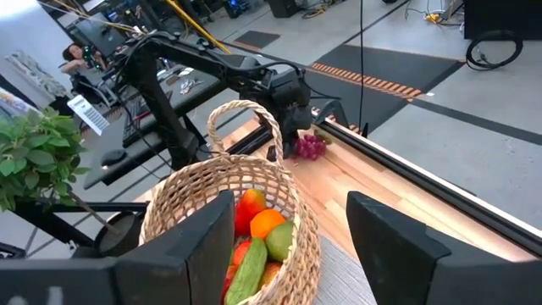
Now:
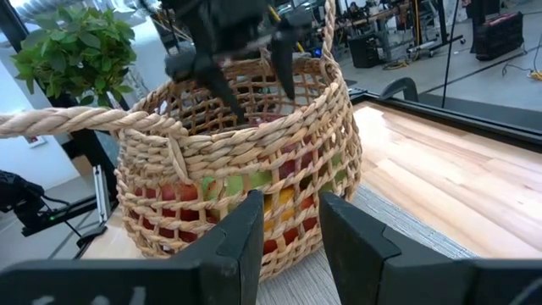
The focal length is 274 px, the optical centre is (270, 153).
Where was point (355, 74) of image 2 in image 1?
[276, 25]
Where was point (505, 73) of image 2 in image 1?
[407, 16]
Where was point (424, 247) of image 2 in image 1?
on the gripper
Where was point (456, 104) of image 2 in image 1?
[371, 54]
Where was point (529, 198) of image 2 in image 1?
hidden
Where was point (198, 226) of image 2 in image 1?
out of view
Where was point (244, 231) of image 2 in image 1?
on the gripper
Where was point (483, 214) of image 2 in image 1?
hidden
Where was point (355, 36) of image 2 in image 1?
out of view
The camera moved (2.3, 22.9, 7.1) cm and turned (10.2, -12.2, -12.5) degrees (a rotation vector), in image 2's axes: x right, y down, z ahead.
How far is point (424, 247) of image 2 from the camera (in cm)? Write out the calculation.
Same point in image 1: it moves with the camera, so can't triangulate
Estimated depth: about 6.2 cm
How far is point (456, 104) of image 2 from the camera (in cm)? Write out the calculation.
Same point in image 1: (371, 54)
Lens distortion: small
Corrected for the turn = (371, 54) rotated by (-10.2, 12.2, 12.5) degrees = (454, 130)
Shift in y = 130 - 104 = 26 px
Pixels from centre = 130 - 153 = -23 px
Depth = (focal length * move down - pixels from centre * move ahead) / shift = (274 * 22.9 - (-23) * 7.1) / 26 = (6274.6 - (-163.3)) / 26 = 6437.9 / 26 = 247.6 cm
